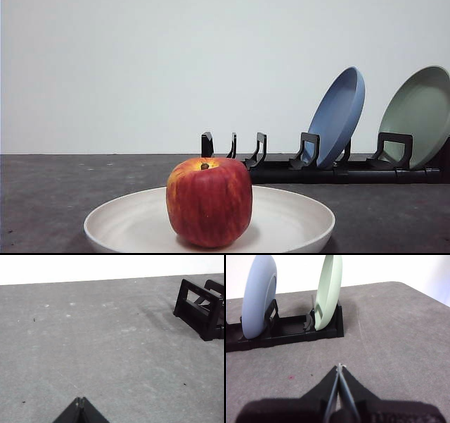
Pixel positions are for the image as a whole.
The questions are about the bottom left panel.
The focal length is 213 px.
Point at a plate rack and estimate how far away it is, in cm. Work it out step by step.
Pixel: (202, 307)
Opposite edges: (200, 286), (200, 336)
Apparent size = 336 - 286 = 50 px
Real size ≈ 8.9 cm
Depth = focal length * real size / apparent size = 213 * 8.9 / 50 = 37.9 cm
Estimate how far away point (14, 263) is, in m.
0.660
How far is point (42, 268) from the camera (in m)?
0.680
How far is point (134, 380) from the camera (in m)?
0.306
